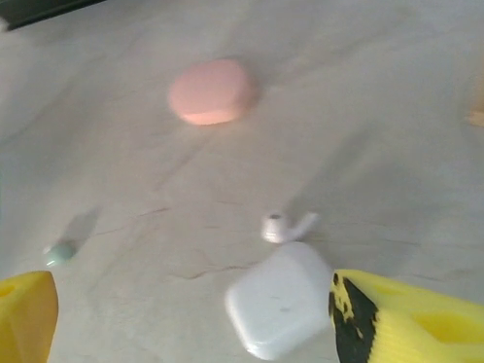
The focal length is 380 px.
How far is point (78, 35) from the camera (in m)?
0.416
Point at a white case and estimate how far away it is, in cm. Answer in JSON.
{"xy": [280, 302], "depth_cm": 19.1}
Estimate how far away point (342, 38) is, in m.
0.247
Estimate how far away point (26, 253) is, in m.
0.339
